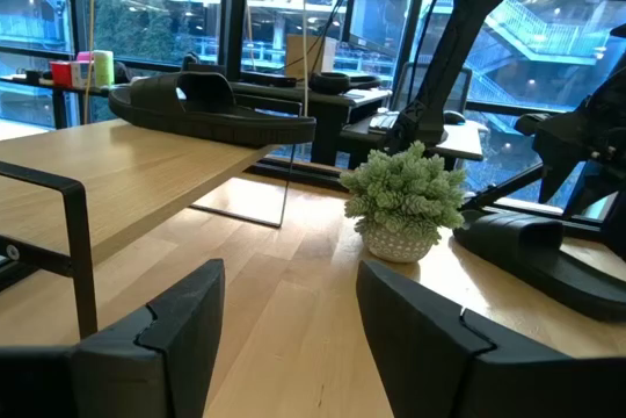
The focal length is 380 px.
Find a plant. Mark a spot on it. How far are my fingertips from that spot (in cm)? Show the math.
Where the fingertips would meet: at (294, 277), depth ≈ 11.0 cm
Plant: at (407, 199), depth ≈ 43.6 cm
Forward = object depth − fingertip depth = 43.6 − 11.0 = 32.6 cm
Right of the fingertips ≈ 16.2 cm
Down from the fingertips ≈ -3.4 cm
Straight-line distance = √(forward² + right² + down²) = √(32.6² + 16.2² + (-3.4)²) = 36.6 cm
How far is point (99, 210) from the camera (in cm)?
21.5
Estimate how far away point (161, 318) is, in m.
0.07
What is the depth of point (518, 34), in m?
2.47
